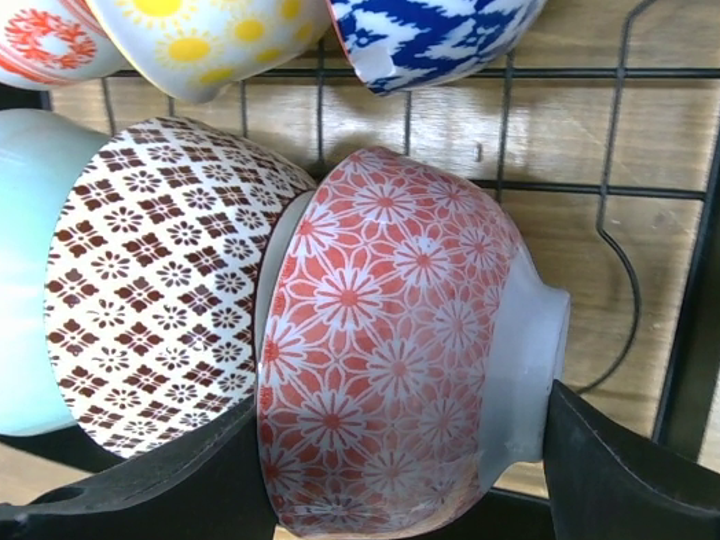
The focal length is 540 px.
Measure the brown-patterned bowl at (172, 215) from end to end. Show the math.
Physical span ≈ 10.2 cm
Endpoints: (112, 451), (208, 126)
Span in the image = √((208 - 112)² + (451 - 126)²) = 339 px
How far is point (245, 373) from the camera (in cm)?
14.9
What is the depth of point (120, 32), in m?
0.130
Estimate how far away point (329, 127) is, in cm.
22.8
